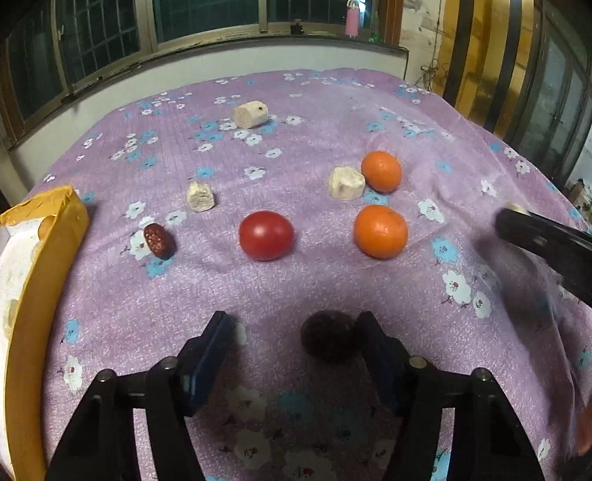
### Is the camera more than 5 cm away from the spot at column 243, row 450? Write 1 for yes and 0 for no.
1

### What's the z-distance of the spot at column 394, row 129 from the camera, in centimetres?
26.2

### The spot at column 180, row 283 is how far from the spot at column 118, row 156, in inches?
10.3

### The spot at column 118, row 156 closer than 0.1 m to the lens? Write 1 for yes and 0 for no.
0

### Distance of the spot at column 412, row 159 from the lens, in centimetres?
20.0

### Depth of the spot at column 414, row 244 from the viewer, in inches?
6.0

